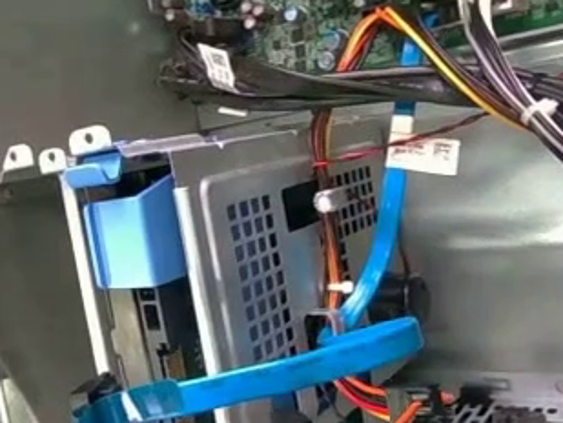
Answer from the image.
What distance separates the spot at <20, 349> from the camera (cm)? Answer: 25.1 cm, roughly.
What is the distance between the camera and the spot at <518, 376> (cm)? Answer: The spot at <518, 376> sits about 31.8 cm away.
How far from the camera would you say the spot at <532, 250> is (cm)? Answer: I'd say 30.6 cm.
